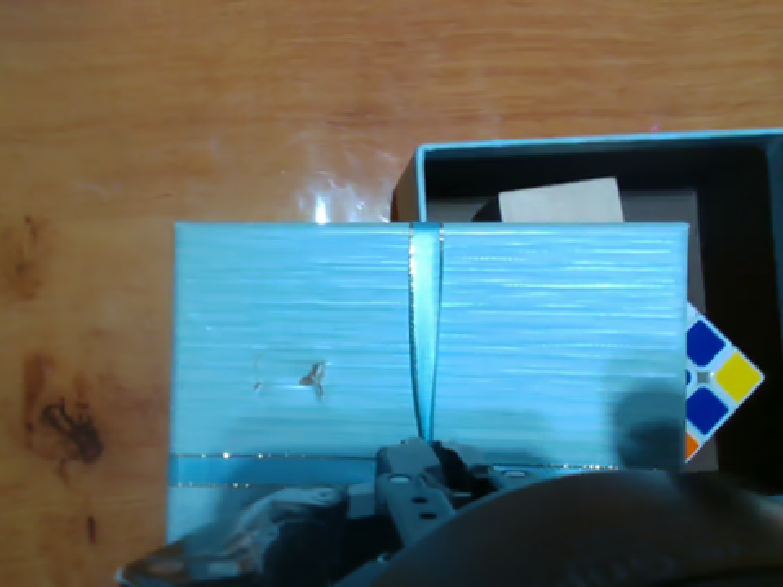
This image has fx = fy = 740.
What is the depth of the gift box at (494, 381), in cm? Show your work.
Actual size ≈ 12.3 cm
Edges: (173, 381), (685, 381)
Size in pixels = 685 - 173 = 512 px
Distance = focal length · actual size / size in pixels = 740 · 12.3 / 512 = 17.8 cm
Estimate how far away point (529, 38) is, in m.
0.362
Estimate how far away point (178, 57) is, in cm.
36.3
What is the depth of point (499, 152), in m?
0.293
